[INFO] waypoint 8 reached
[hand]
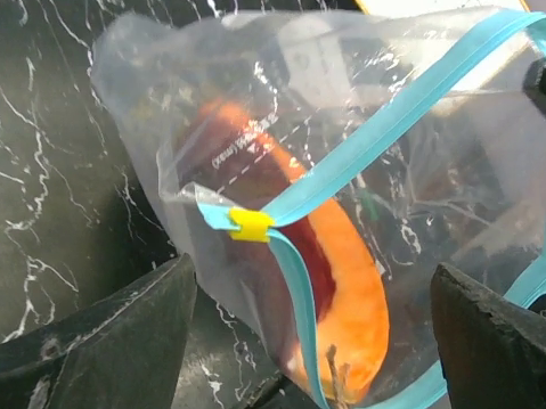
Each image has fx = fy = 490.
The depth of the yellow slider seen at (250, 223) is 163 millimeters.
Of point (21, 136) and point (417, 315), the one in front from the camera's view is point (417, 315).
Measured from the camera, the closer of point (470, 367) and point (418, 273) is point (470, 367).
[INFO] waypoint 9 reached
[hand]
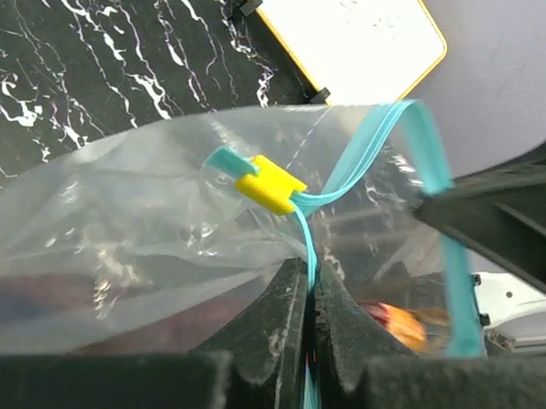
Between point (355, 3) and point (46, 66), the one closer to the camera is point (46, 66).
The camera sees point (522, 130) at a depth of 715 millimeters.
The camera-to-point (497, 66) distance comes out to 703 millimeters.
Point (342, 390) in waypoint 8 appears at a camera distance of 203 millimeters.
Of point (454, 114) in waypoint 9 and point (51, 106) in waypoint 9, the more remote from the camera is point (454, 114) in waypoint 9.
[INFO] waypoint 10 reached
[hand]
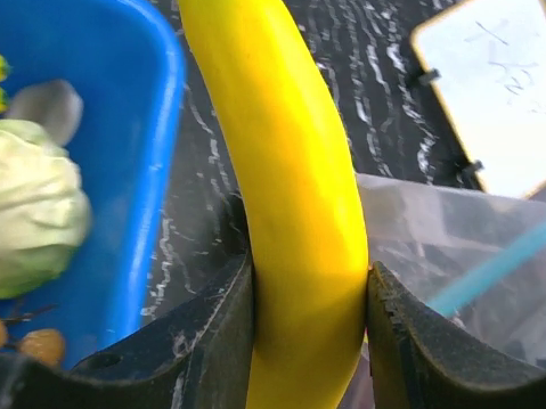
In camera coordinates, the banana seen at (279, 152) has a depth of 118 millimeters.
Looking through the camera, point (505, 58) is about 672 millimeters away.
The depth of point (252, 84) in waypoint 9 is 617 millimeters.
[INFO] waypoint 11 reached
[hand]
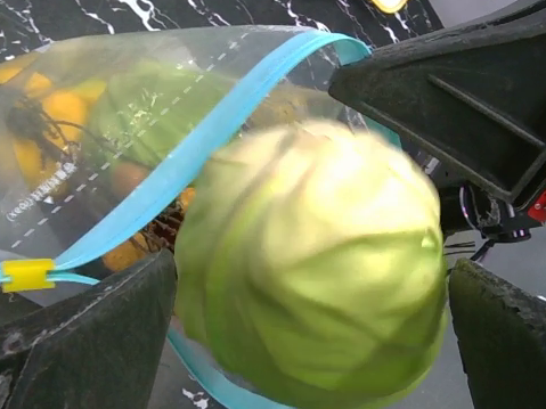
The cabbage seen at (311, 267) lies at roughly 127 millimeters from the camera.
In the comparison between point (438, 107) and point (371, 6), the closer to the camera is point (438, 107).
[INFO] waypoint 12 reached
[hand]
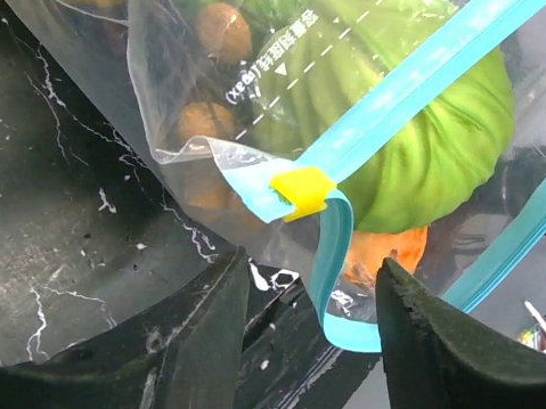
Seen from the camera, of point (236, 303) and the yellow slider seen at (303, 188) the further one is point (236, 303).
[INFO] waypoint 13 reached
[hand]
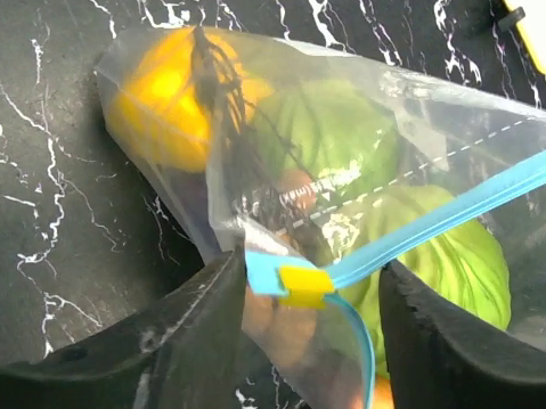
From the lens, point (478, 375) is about 58 millimeters away.
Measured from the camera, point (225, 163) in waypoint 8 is 190 millimeters away.
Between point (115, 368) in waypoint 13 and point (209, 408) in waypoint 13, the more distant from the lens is point (209, 408) in waypoint 13.
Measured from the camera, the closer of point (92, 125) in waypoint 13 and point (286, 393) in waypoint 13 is point (92, 125) in waypoint 13.
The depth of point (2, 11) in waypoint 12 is 258 millimeters.
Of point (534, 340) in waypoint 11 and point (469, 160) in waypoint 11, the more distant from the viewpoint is point (469, 160) in waypoint 11.
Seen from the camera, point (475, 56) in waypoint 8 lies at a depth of 154 millimeters.
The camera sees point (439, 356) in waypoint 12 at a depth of 73 millimeters.
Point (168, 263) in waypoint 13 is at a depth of 358 millimeters.
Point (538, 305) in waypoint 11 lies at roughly 95 millimeters from the camera.
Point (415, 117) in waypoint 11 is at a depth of 181 millimeters.
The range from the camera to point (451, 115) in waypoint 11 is 177 millimeters.
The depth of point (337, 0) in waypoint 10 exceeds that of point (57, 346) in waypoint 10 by 343 millimeters.
